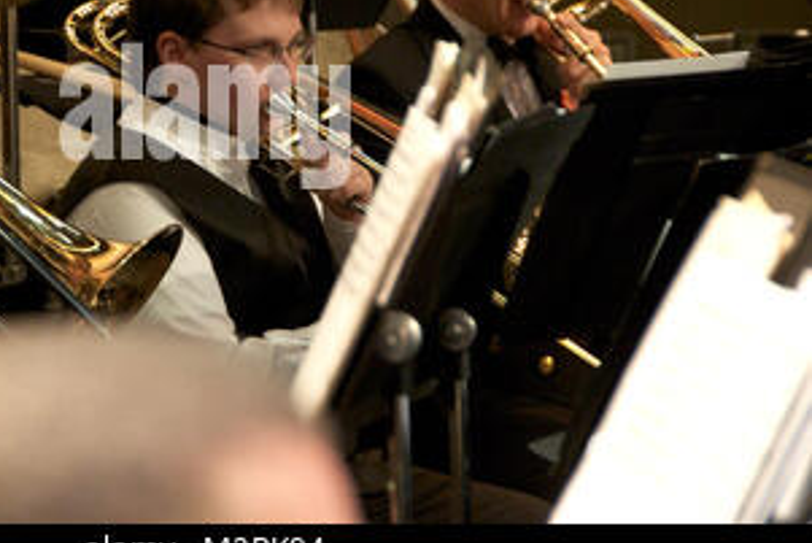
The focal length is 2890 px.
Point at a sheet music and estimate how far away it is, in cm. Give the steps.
Pixel: (389, 225)
Edge pixels: (300, 411), (457, 49)
Size in the image = √((457 − 300)² + (411 − 49)²) = 395 px
Real size ≈ 31.8 cm
Depth = focal length × real size / size in the image = 2890 × 31.8 / 395 = 232.7 cm
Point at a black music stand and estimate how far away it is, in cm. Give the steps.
Pixel: (457, 282)
Edge pixels: (397, 471), (543, 109)
Size in the image = √((543 − 397)² + (471 − 109)²) = 390 px
Real size ≈ 37.3 cm
Depth = focal length × real size / size in the image = 2890 × 37.3 / 390 = 276.4 cm
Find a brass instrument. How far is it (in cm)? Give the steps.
Pixel: (109, 52)
Edge pixels: (66, 20), (392, 141)
Size in the image = √((392 − 66)² + (141 − 20)²) = 348 px
Real size ≈ 44.4 cm
Depth = focal length × real size / size in the image = 2890 × 44.4 / 348 = 368.7 cm
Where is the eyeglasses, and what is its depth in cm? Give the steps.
Pixel: (268, 49)
Edge pixels: (195, 41), (311, 49)
Size in the image = √((311 − 195)² + (49 − 41)²) = 116 px
Real size ≈ 13.6 cm
Depth = focal length × real size / size in the image = 2890 × 13.6 / 116 = 338.8 cm
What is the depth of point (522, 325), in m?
2.906
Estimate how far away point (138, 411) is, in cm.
175.8
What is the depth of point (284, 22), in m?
3.325
